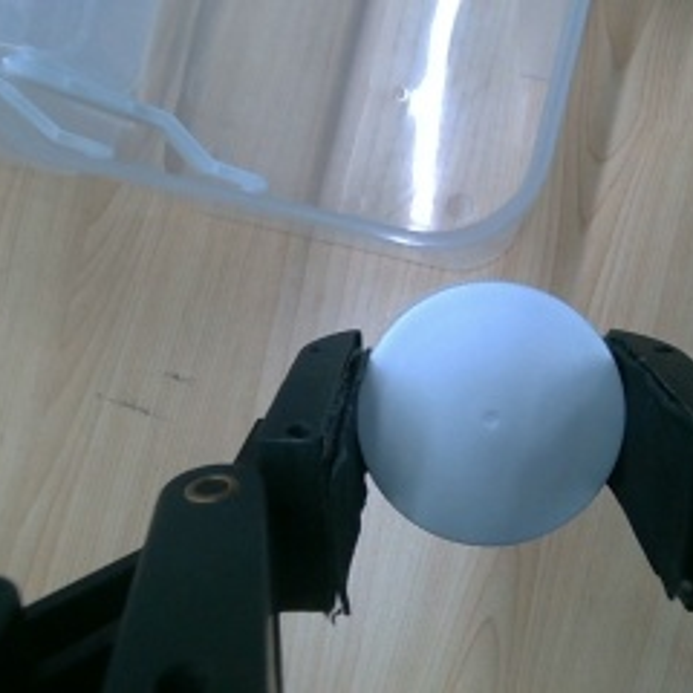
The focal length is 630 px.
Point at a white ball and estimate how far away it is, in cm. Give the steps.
Position in the image: (492, 405)
Edge pixels: (359, 414), (625, 414)
Apparent size = 625 - 359 = 266 px
Physical size ≈ 3.7 cm
Depth = focal length × physical size / apparent size = 630 × 3.7 / 266 = 8.8 cm
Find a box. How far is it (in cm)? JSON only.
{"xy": [353, 119], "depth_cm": 28.9}
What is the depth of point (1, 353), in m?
0.312
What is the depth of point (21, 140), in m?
0.312
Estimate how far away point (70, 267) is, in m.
0.308
